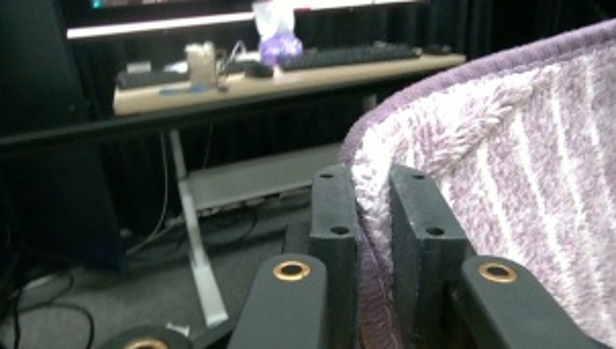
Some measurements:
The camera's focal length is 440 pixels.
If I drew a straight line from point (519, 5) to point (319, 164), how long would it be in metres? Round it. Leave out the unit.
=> 0.9
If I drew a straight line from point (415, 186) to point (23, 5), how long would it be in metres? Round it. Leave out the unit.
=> 1.5
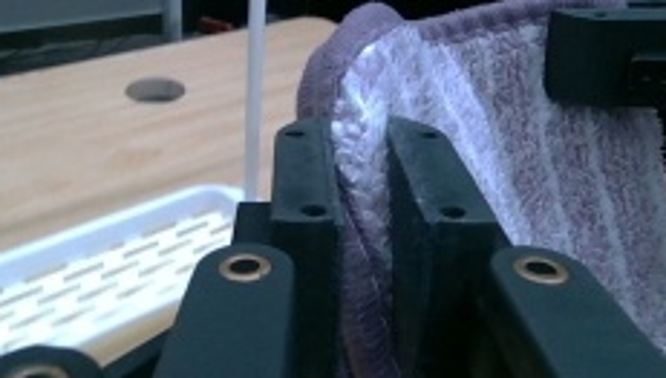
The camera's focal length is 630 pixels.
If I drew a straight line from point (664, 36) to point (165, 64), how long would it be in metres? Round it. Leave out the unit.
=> 0.5
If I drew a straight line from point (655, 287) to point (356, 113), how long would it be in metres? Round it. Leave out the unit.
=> 0.1
